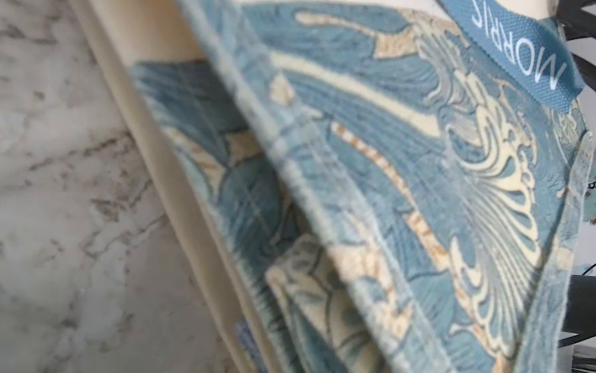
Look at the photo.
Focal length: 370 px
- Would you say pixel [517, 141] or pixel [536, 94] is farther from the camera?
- Pixel [536, 94].
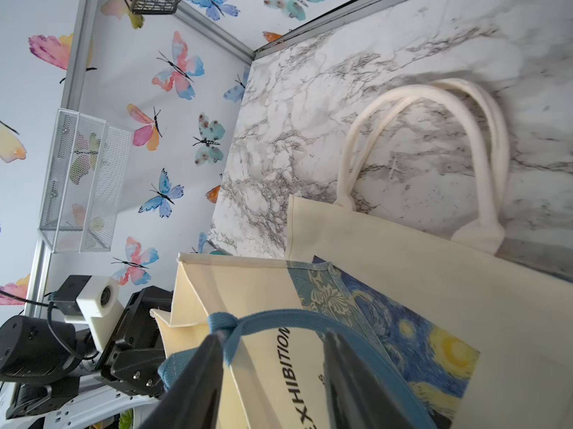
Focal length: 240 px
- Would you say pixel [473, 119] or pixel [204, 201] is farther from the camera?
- Pixel [204, 201].
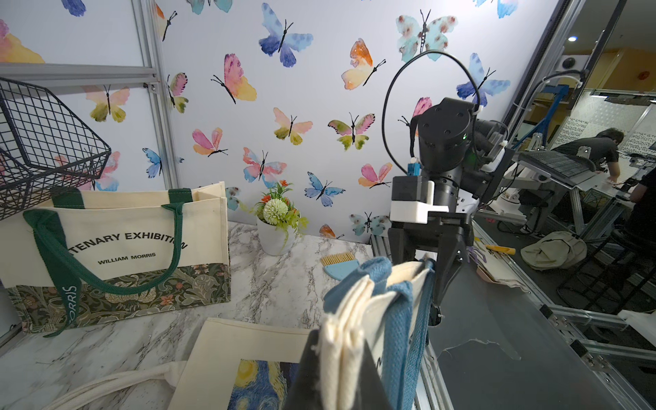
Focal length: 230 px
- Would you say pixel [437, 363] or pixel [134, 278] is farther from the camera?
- Pixel [437, 363].
